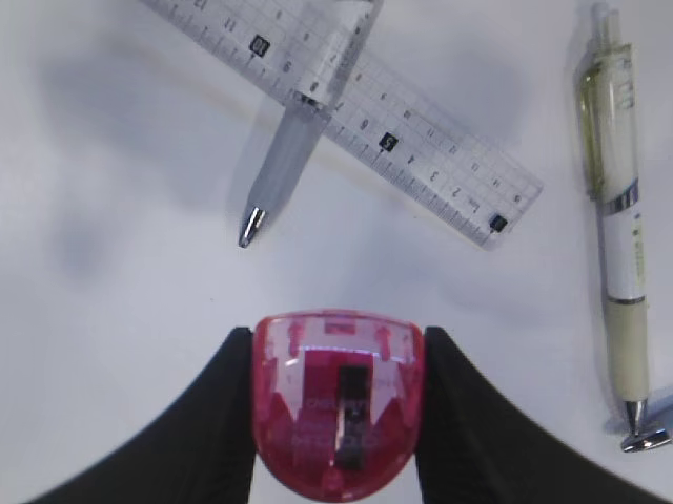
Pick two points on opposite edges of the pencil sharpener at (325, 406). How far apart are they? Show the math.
Real span ≈ 3.3 cm
Edge pixels: (252, 406), (421, 406)
Span in pixels = 421 − 252 = 169 px
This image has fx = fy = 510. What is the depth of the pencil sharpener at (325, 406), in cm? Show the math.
Depth = focal length × real span / span in pixels = 510 × 3.3 / 169 = 10.0 cm
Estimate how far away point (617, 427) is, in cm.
20.3
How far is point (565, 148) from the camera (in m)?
0.177
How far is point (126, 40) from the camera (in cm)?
17.0
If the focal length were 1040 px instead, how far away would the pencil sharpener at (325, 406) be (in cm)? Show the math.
Depth = focal length × real span / span in pixels = 1040 × 3.3 / 169 = 20.3 cm
